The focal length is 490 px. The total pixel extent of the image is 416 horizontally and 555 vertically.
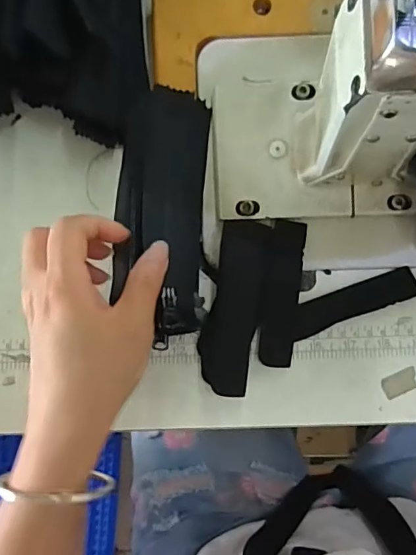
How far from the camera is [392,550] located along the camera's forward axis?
0.380m

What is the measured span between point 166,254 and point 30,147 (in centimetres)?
18.6

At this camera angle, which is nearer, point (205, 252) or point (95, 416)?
point (95, 416)

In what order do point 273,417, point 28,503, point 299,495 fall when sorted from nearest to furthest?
point 28,503 → point 273,417 → point 299,495

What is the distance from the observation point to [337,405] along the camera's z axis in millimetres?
345

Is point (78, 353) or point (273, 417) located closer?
point (78, 353)

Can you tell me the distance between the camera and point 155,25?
1.339 ft

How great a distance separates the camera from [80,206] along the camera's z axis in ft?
1.346

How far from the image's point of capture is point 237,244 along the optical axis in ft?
1.188

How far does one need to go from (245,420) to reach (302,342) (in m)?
0.071

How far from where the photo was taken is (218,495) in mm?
499

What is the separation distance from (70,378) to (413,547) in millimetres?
322

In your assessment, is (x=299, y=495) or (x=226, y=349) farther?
(x=299, y=495)

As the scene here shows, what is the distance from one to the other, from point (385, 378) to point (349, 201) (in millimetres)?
134

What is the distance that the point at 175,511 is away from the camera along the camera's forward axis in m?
0.499

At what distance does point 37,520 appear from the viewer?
10.66 inches

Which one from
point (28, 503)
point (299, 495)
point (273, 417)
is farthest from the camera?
point (299, 495)

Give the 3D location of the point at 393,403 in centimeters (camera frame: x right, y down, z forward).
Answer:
(13.5, 9.3, 33.6)

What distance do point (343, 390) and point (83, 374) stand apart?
184mm

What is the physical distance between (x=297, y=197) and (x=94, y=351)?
18.5cm

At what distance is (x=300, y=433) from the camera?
3.606ft

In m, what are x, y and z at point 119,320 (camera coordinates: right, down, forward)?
(-0.049, 0.027, 0.291)

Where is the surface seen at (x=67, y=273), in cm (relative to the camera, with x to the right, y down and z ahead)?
(-7.8, 0.0, 29.0)
